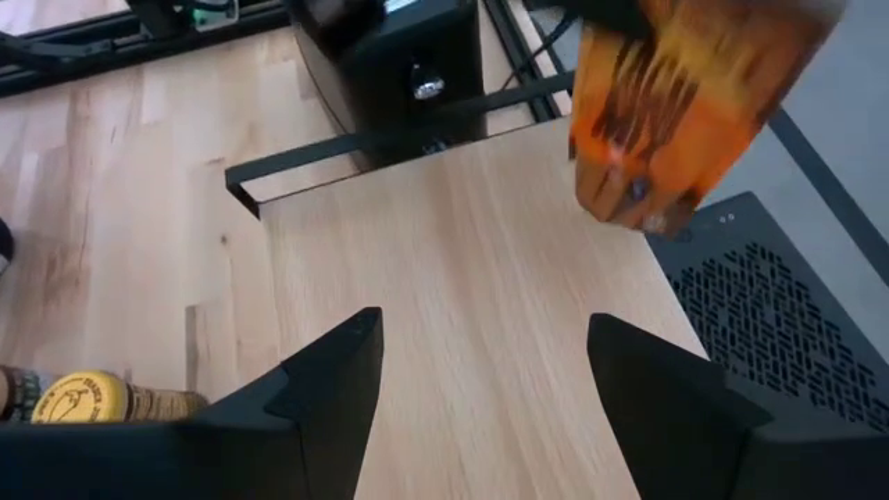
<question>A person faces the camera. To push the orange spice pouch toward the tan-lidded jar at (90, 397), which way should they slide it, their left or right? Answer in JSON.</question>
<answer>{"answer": "right"}</answer>
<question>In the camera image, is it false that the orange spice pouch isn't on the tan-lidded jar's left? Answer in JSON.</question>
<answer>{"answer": "no"}</answer>
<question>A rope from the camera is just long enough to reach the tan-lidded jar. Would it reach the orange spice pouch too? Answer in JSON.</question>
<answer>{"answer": "yes"}</answer>
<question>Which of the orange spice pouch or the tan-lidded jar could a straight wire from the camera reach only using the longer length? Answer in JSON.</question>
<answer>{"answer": "the tan-lidded jar"}</answer>
